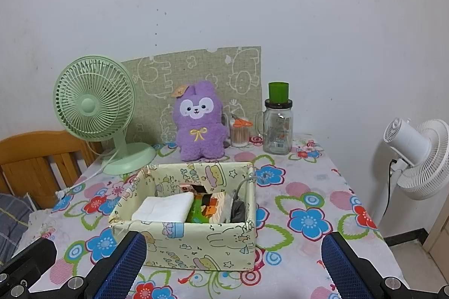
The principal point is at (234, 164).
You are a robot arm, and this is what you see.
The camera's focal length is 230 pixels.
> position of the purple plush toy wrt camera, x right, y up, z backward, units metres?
(-0.079, 0.091, -0.586)
